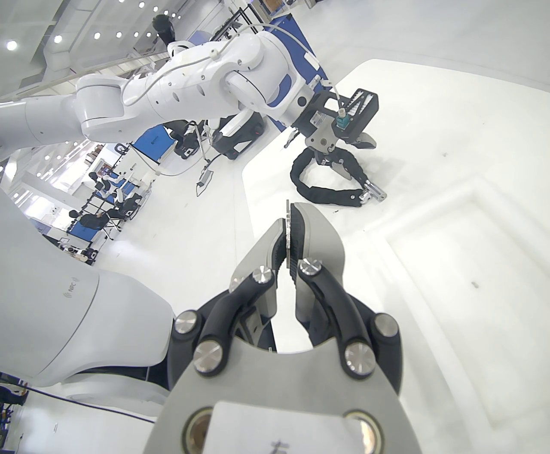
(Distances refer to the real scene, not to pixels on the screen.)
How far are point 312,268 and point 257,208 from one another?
18.13 inches

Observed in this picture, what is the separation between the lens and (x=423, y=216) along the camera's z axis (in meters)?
0.284

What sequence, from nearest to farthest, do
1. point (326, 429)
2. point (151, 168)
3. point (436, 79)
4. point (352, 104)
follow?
point (326, 429)
point (352, 104)
point (436, 79)
point (151, 168)

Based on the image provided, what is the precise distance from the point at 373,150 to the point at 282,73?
23.0 centimetres

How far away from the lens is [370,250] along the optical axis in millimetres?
316

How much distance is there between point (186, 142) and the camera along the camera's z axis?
12.555 feet

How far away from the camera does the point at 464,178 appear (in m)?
0.285

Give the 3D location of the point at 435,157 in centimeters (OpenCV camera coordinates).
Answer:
(24.8, -9.6, 33.1)

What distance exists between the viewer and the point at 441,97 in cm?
38.4

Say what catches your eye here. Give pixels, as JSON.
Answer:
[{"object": "key", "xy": [288, 214]}]

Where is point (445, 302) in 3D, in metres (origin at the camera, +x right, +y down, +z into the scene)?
(0.185, 0.099, 0.229)

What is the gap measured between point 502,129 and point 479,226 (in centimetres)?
17.0

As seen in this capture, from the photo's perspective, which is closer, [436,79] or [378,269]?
[378,269]

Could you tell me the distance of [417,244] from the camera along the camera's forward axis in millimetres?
278

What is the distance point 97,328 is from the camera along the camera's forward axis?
30.3cm

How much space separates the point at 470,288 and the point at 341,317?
238 millimetres

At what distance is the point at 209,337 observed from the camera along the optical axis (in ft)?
0.232
